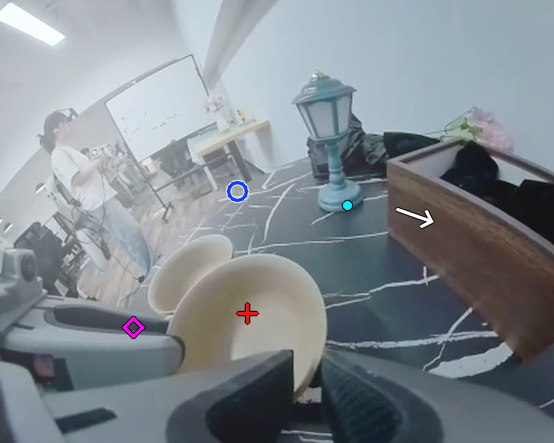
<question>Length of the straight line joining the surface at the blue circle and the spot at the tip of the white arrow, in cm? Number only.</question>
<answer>44.6</answer>
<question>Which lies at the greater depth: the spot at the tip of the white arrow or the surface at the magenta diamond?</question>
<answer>spot at the tip of the white arrow</answer>
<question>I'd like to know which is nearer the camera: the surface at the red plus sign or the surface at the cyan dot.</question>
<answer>surface at the red plus sign</answer>
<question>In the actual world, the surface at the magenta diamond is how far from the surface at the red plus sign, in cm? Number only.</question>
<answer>9.0</answer>
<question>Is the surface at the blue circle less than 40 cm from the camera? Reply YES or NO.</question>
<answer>NO</answer>
